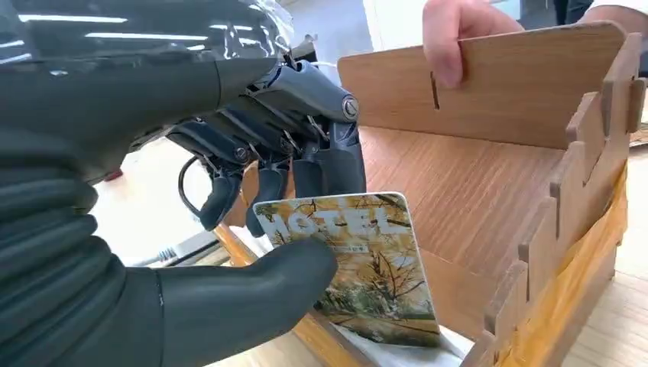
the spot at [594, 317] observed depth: 21.5 centimeters
